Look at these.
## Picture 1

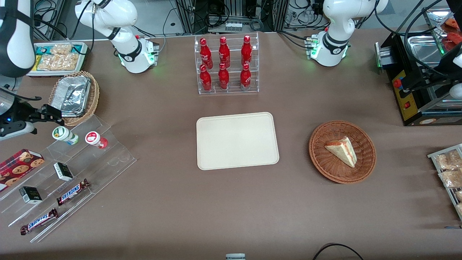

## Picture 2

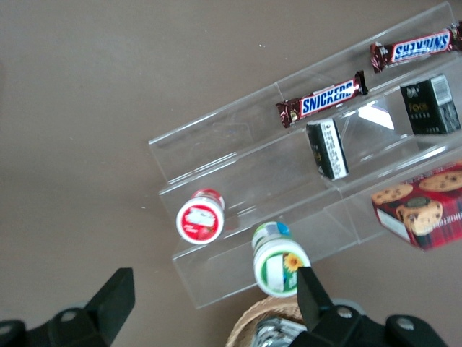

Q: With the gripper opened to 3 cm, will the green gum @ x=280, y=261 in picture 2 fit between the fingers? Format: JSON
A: {"result": false}
